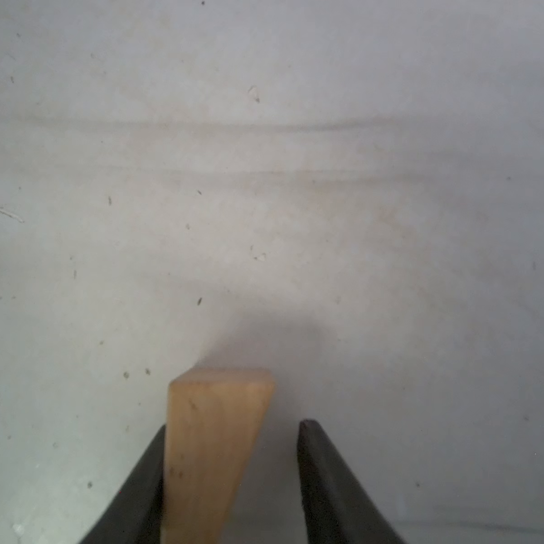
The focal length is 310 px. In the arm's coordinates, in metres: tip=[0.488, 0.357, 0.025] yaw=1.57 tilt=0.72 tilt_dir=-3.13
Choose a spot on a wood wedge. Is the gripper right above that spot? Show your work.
Wood wedge: pixel (212, 461)
Going straight down, the gripper lands at: (239, 441)
Error right in the image ≈ -0.006 m
Error up in the image ≈ 0.002 m
Image right, in the arm's axes = (cos(yaw), sin(yaw)) = (cos(1.57), sin(1.57)) = (0.001, 1.000)
Image up, in the arm's axes = (-sin(yaw), cos(yaw)) = (-1.000, 0.001)
Move = error right * image right + error up * image up = -0.006 * (0.001, 1.000) + 0.002 * (-1.000, 0.001) = (-0.002, -0.006) m
Target = tip + move = (0.488, 0.357) + (-0.002, -0.006) = (0.486, 0.351) m
Distance to move = sqrt((-0.002)^2 + (-0.006)^2) = 0.006 m
Lined up (within 0.02 m)? 0.006 < 0.02, so yes
